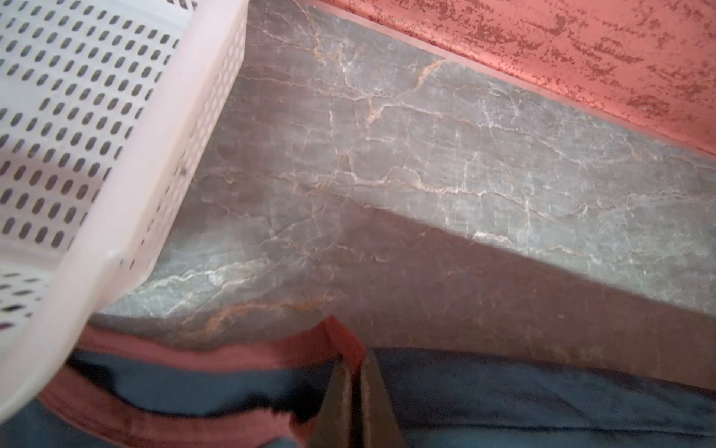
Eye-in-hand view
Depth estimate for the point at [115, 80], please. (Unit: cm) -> 19.0
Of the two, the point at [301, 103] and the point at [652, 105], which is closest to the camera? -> point at [301, 103]
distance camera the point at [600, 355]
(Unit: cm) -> 22.5
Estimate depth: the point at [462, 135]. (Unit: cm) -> 24.5
